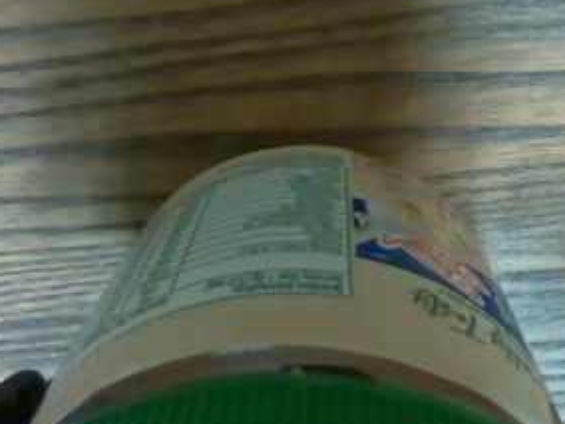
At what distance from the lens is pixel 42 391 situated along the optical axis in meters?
0.091

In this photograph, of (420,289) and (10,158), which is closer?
(420,289)

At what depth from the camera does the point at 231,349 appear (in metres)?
0.065

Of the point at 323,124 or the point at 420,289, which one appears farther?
the point at 323,124

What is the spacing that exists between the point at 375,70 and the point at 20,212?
6.9cm

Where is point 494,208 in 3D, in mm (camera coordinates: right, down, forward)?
(39, -1, 115)

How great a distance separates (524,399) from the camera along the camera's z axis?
0.069 metres

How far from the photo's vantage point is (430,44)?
4.05 inches

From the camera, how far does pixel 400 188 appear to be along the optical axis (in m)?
0.103

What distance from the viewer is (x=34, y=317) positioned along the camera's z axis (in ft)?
0.430

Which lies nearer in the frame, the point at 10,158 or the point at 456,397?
the point at 456,397

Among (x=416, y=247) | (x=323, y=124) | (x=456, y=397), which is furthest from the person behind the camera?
(x=323, y=124)

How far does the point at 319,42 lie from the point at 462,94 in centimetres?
2.6

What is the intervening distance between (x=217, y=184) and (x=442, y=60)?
0.042 m

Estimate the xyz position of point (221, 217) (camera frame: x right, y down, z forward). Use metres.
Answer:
(-0.008, 0.001, 0.089)

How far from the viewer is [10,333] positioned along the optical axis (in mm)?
133

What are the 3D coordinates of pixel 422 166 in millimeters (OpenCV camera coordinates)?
(25, -8, 112)

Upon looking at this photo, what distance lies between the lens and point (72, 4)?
0.105m

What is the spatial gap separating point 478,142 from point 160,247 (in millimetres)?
57

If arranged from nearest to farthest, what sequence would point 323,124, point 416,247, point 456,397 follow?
point 456,397
point 416,247
point 323,124

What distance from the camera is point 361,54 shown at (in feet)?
0.343

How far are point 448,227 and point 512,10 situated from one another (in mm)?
37
